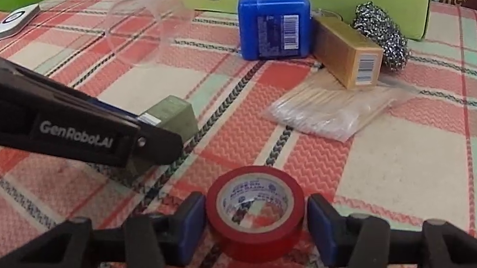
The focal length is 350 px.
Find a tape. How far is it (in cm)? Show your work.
Position in the image: (255, 206)
Edge pixels: (255, 166), (255, 262)
Span in the image = 262 - 166 = 96 px
Real span: about 4.2 cm
Depth = focal length * real span / span in the image = 350 * 4.2 / 96 = 15.3 cm
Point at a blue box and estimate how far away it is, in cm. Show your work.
Position in the image: (273, 11)
Edge pixels: (238, 23), (310, 18)
Span in the image = sqrt((310 - 238)^2 + (23 - 18)^2) = 72 px
Real span: about 5.9 cm
Depth = focal length * real span / span in the image = 350 * 5.9 / 72 = 28.7 cm
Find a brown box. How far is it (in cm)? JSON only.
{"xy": [344, 49], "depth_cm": 24.3}
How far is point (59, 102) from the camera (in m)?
0.102
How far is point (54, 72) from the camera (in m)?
0.320
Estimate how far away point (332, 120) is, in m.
0.215
